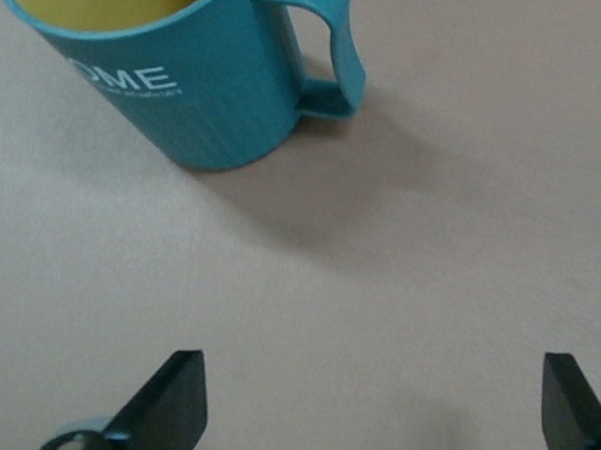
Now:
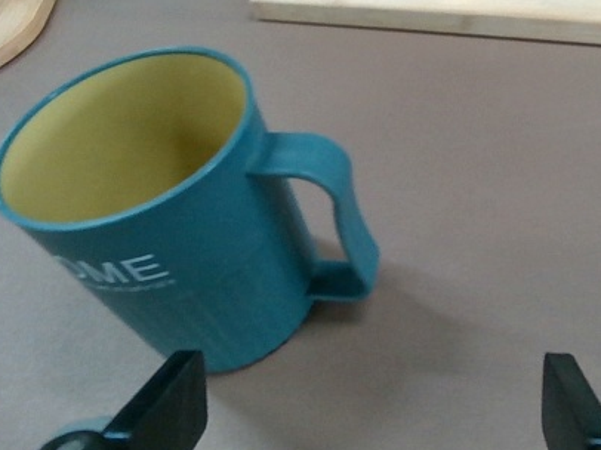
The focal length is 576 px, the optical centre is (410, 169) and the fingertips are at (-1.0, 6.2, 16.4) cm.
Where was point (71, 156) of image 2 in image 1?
out of view
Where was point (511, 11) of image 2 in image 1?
out of view
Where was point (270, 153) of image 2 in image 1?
out of view
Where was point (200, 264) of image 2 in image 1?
[205, 78]
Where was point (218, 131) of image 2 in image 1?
out of view
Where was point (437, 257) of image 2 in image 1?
[418, 85]
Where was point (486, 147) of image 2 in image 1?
out of view
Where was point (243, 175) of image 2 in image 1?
out of view
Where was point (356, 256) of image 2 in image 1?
[345, 81]
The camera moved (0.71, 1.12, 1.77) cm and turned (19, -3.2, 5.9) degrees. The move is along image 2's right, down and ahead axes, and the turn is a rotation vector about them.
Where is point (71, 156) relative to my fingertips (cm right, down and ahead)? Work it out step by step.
Match in image 1: out of view, so can't triangulate
Depth ≈ 20.3 cm
Right of the camera = (x - centre x) * depth / focal length = (71 - 410) * 20.3 / 576 = -11.9 cm
Down from the camera = (y - centre y) * depth / focal length = (156 - 169) * 20.3 / 576 = -0.5 cm
From the fingertips = (right, down, depth) - fingertips = (-11.9, -0.5, 20.3) - (-1.0, 6.2, 16.4) = (-10.9, -6.7, 3.9) cm
Between the fingers? no
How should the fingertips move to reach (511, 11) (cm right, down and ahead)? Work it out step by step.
Match in image 1: out of view, so can't triangulate
Depth ≈ 33.2 cm
Right of the camera = (x - centre x) * depth / focal length = (511 - 410) * 33.2 / 576 = 5.8 cm
Down from the camera = (y - centre y) * depth / focal length = (11 - 169) * 33.2 / 576 = -9.1 cm
From the fingertips = (right, down, depth) - fingertips = (5.8, -9.1, 33.2) - (-1.0, 6.2, 16.4) = (6.8, -15.3, 16.8) cm
Between the fingers? no
